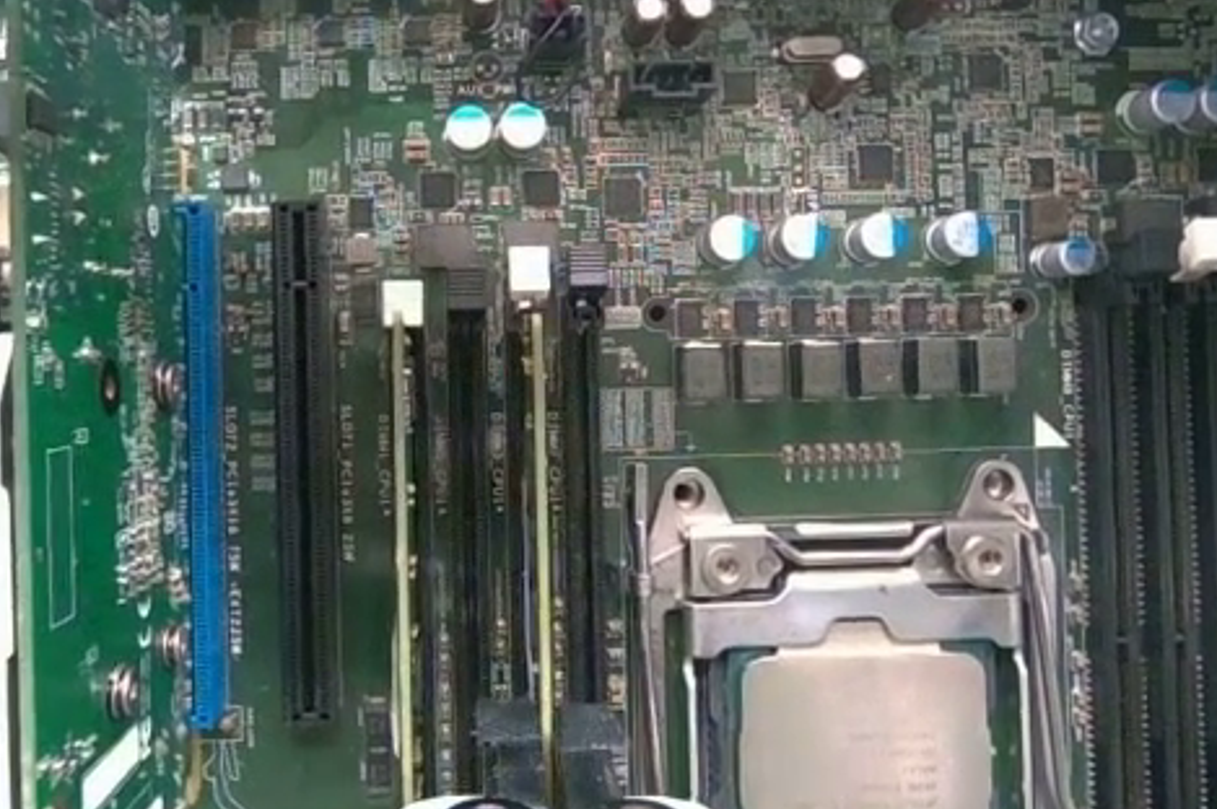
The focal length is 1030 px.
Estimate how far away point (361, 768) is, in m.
0.184
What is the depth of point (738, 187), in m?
0.186
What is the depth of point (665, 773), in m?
0.181
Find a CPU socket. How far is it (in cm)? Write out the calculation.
Position in the image: (860, 732)
Edge pixels: (641, 689), (1062, 682)
Size in the image = sqrt((1062 - 641)**2 + (689 - 682)**2) = 421 px
True size ~ 7.6 cm
Distance = focal length * true size / size in the image = 1030 * 7.6 / 421 = 18.6 cm
